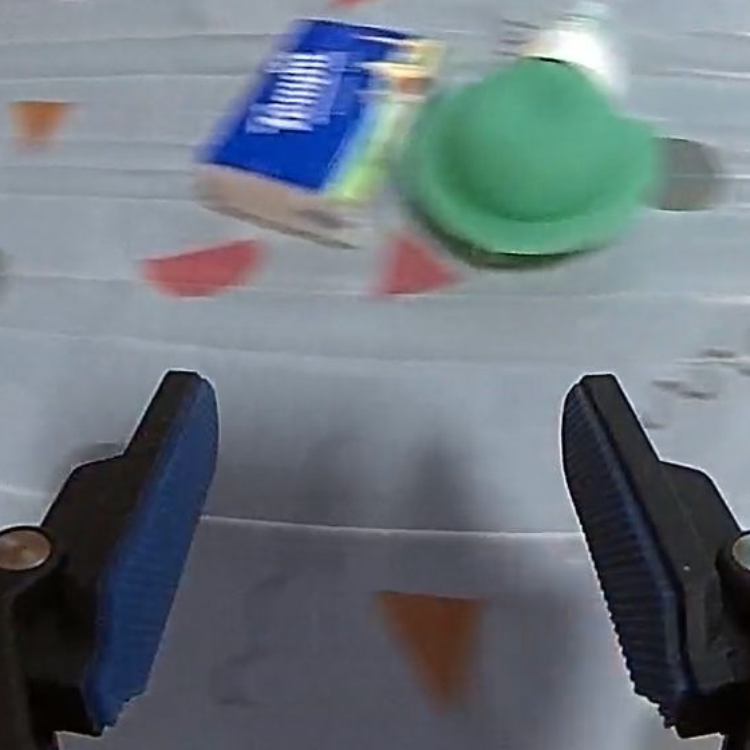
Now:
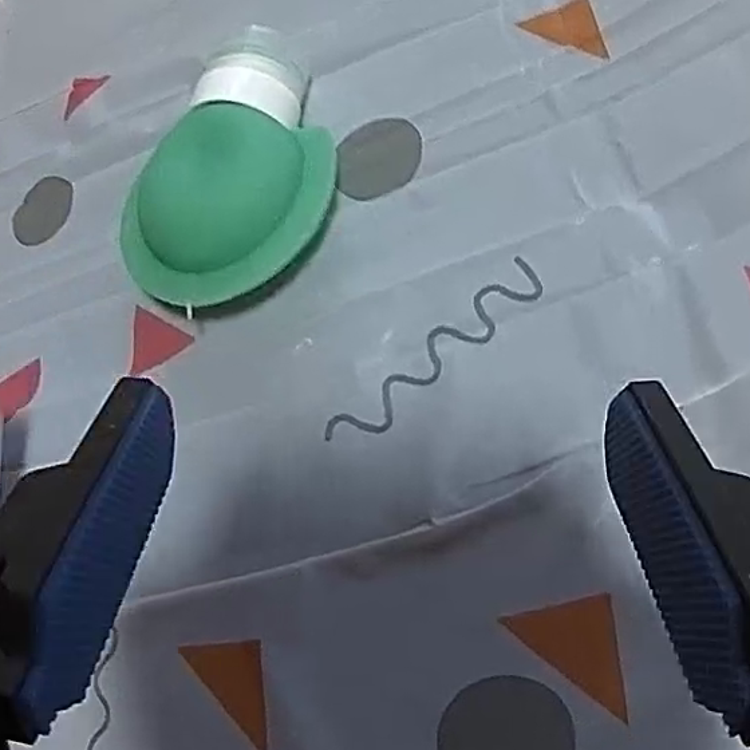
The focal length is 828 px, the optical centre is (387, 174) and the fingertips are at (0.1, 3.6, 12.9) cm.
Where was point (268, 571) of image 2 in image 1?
[515, 534]
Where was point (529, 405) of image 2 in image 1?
out of view
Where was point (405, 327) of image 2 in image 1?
[685, 339]
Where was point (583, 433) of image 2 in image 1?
out of view
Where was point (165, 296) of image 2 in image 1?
[452, 227]
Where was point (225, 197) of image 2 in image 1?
[556, 154]
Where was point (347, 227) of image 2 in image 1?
[643, 227]
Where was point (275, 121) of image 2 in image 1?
[608, 100]
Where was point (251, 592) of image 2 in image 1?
[487, 551]
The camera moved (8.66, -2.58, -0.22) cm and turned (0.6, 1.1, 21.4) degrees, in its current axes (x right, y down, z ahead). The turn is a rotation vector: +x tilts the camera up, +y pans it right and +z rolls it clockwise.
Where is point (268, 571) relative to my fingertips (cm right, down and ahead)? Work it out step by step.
In image 1: (515, 534)
Lens distortion: too large to triangulate
Estimated depth ~ 19.3 cm
Right of the camera ~ -3.0 cm
Down from the camera ~ 10.2 cm
Offset = (right, down, depth) - fingertips = (-3.0, 10.2, 19.3) - (0.1, 3.6, 12.9) = (-3.1, 6.6, 6.4) cm
Between the fingers? no
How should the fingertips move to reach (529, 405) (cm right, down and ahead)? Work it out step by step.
In image 1: out of view, so can't triangulate
Estimated depth ~ 19.5 cm
Right of the camera ~ 3.5 cm
Down from the camera ~ 5.6 cm
Offset = (right, down, depth) - fingertips = (3.5, 5.6, 19.5) - (0.1, 3.6, 12.9) = (3.4, 2.0, 6.6) cm
Between the fingers? no
